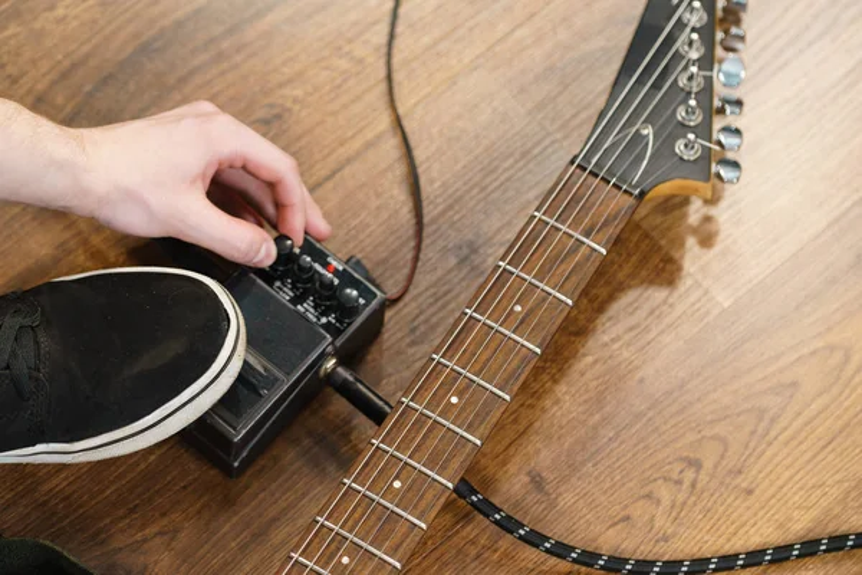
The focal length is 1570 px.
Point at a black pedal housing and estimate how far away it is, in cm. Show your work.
Pixel: (280, 344)
Edges: (217, 465), (329, 252)
Size in the image = √((329 - 217)² + (465 - 252)²) = 241 px
Physical size ≈ 12.3 cm
Depth = focal length × physical size / size in the image = 1570 × 12.3 / 241 = 80.1 cm
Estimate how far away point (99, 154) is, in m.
0.768
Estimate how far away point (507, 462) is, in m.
0.833
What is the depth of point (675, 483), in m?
0.830
